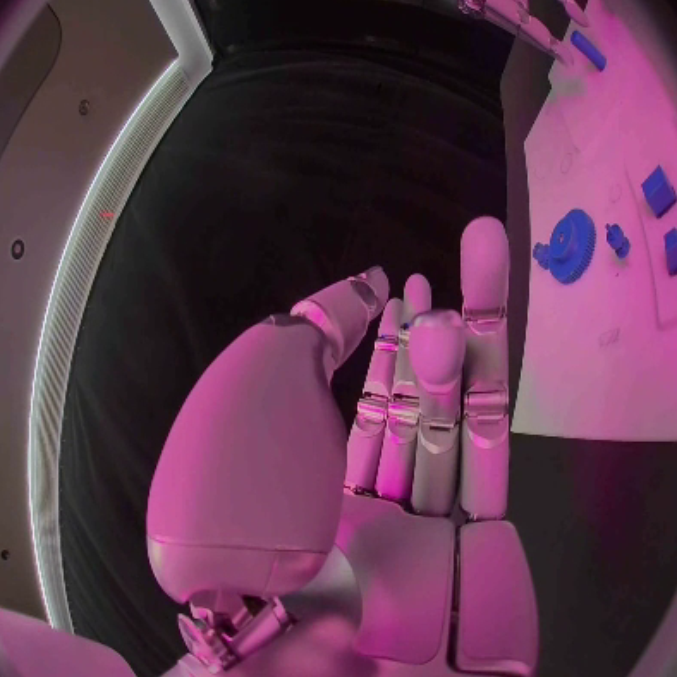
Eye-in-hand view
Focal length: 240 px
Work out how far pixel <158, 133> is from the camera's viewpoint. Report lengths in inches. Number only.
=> 33.4
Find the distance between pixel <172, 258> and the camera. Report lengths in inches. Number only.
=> 28.5
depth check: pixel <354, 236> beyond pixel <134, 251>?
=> No.
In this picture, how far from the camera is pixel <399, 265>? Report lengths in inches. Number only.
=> 23.7
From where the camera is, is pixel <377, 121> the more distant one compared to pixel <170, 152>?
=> No.
